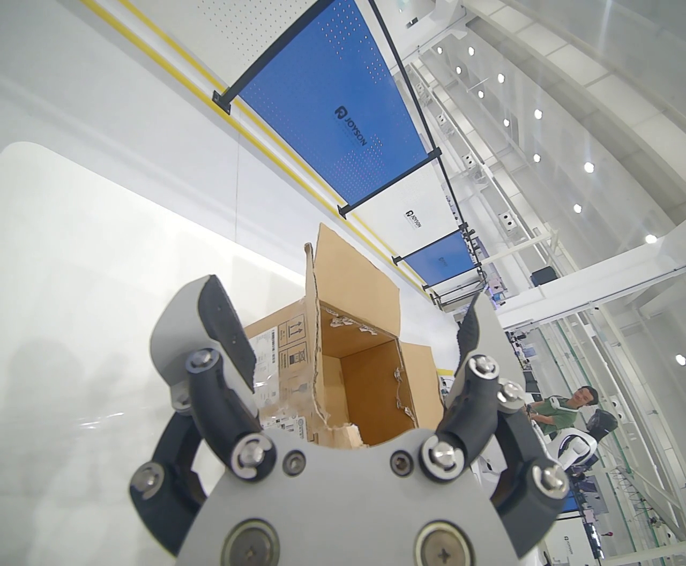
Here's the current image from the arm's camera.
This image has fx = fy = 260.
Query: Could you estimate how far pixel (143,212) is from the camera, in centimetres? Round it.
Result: Pixel (143,212) sits about 37 cm away.
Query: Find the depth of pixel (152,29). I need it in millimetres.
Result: 1373 mm, roughly.
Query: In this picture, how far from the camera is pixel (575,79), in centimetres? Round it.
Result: About 575 cm.
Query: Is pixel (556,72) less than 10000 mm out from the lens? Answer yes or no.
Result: yes
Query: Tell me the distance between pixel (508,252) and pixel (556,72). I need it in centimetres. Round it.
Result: I'd say 490 cm.
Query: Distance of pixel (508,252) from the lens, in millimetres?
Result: Estimated at 7173 mm.
